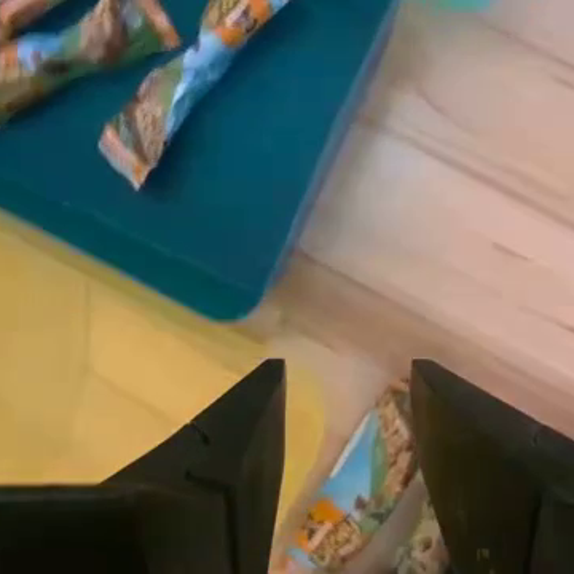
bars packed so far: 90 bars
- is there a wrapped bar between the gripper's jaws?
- yes, there's a wrapped bar between them.
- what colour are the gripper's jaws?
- they're black.
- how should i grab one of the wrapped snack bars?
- close gently around the middle of the wrapper so you don't crush what's inside.
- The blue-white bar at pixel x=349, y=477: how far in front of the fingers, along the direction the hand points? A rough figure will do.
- 13 cm
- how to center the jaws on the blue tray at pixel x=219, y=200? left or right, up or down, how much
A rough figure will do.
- Left by 6 cm, up by 0 cm
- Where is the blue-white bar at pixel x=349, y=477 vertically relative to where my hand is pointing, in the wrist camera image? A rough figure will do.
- Down by 14 cm
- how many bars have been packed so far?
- 90 bars
